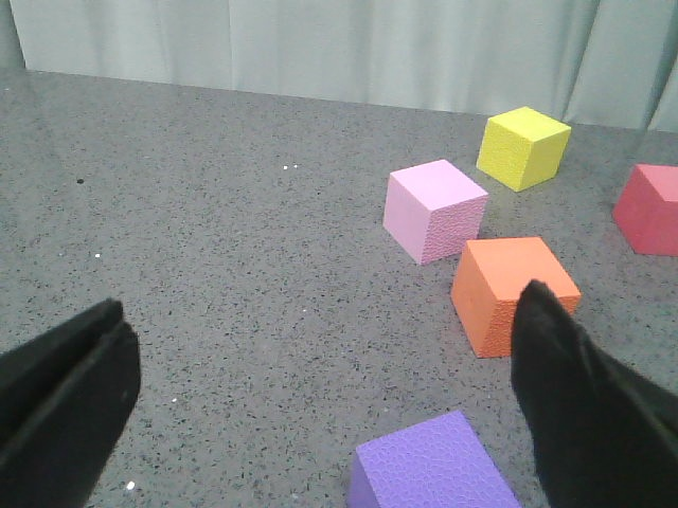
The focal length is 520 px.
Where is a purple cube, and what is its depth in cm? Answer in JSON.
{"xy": [431, 465], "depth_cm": 24.7}
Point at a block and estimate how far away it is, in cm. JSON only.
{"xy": [434, 209], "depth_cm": 41.3}
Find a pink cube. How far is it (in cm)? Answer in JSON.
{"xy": [646, 211], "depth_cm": 46.6}
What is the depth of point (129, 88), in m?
0.70
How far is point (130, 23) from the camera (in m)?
0.68
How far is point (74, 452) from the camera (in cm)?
7.6
